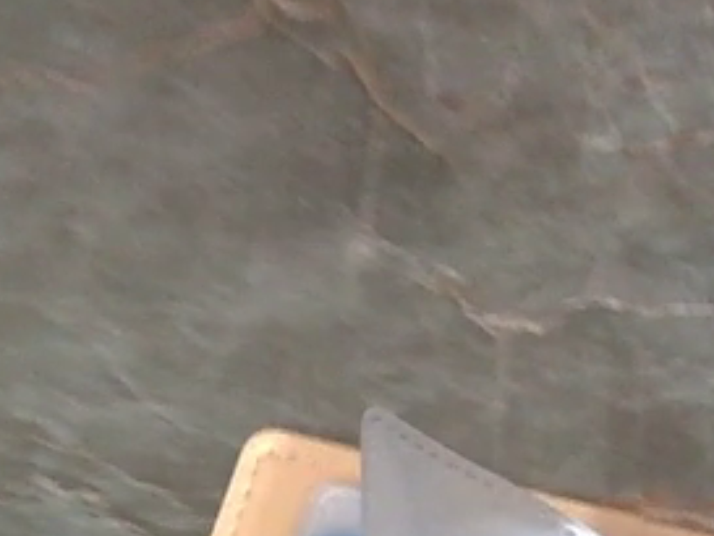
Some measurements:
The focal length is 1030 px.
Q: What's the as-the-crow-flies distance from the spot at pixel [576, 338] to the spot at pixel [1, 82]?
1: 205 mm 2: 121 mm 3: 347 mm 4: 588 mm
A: 2
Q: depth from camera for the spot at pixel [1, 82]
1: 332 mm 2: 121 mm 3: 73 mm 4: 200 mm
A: 4
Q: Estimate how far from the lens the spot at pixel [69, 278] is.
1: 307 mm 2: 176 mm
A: 2
